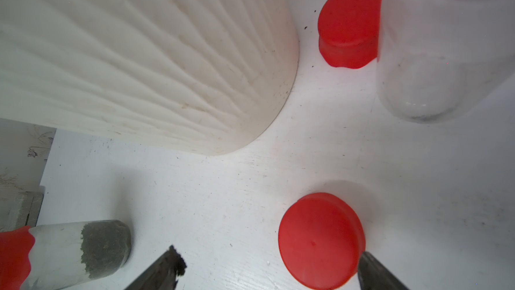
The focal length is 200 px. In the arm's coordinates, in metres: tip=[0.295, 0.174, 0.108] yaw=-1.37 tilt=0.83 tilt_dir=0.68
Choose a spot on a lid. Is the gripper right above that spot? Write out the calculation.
Lid: at (319, 241)
Going straight down, the gripper lands at: (306, 240)
Offset right in the image ≈ 0.010 m
Offset up in the image ≈ 0.001 m
Image right, in the arm's axes = (cos(yaw), sin(yaw)) = (cos(-1.37), sin(-1.37)) = (0.199, -0.980)
Image up, in the arm's axes = (-sin(yaw), cos(yaw)) = (0.980, 0.199)
Move = offset right × image right + offset up × image up = 0.010 × (0.199, -0.980) + 0.001 × (0.980, 0.199) = (0.003, -0.010) m
Goal = tip + move = (0.295, 0.174) + (0.003, -0.010) = (0.298, 0.164) m
Length of the move = √(0.003² + (-0.010)²) = 0.010 m
Lined up (within 0.02 m)? 0.010 < 0.02, so yes
